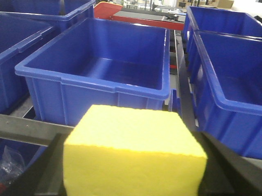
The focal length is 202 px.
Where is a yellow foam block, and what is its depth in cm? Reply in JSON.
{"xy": [133, 153], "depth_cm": 7.5}
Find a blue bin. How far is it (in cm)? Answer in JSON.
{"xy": [102, 61], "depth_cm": 85.8}
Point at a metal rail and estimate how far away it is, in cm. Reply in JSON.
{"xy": [28, 128], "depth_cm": 54.9}
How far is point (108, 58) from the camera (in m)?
0.83
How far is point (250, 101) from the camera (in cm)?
75.0
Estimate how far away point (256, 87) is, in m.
0.84
